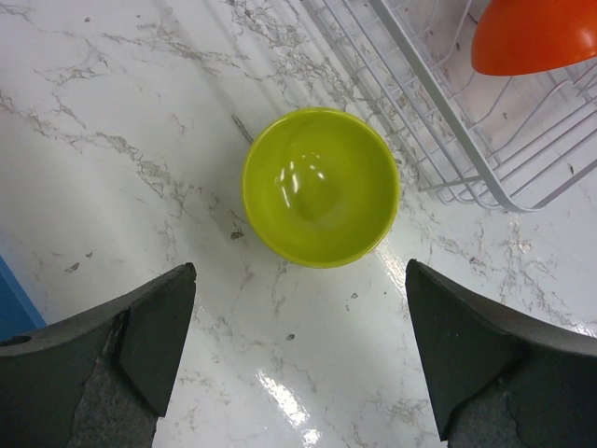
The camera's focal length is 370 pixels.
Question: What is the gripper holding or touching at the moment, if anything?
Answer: The gripper isn't holding anything.

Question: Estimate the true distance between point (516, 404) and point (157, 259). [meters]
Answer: roughly 0.268 m

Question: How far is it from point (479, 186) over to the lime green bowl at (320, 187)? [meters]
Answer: roughly 0.151 m

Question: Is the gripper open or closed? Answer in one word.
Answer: Open

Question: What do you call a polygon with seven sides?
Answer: A heptagon

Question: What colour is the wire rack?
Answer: The wire rack is white.

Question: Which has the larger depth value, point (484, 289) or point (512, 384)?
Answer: point (484, 289)

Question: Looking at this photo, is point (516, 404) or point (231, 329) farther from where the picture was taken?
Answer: point (231, 329)

